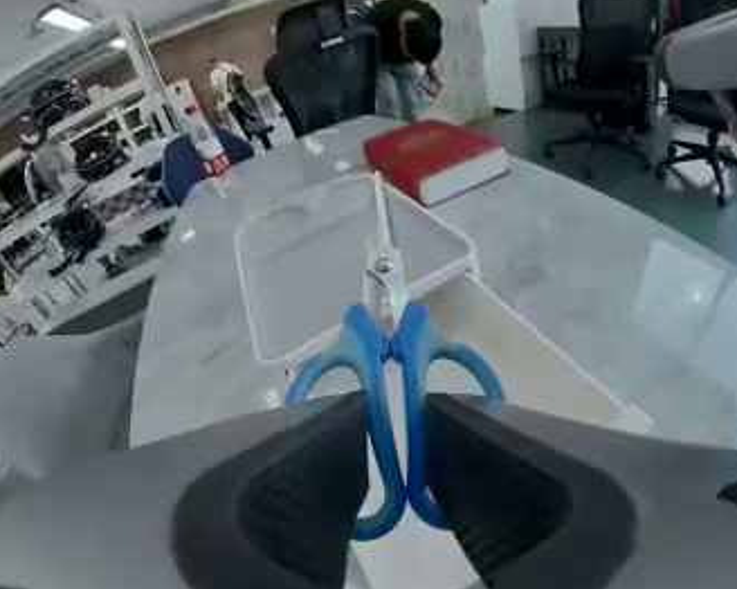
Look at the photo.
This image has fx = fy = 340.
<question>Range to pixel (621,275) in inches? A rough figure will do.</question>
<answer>about 12 inches</answer>
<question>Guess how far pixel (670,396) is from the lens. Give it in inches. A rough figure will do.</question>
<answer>about 8 inches</answer>
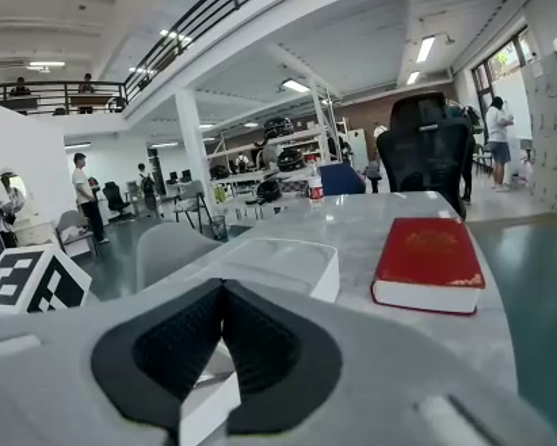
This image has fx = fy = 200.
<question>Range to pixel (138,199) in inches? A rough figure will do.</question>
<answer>about 179 inches</answer>
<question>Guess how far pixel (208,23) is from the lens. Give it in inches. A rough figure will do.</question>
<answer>about 83 inches</answer>
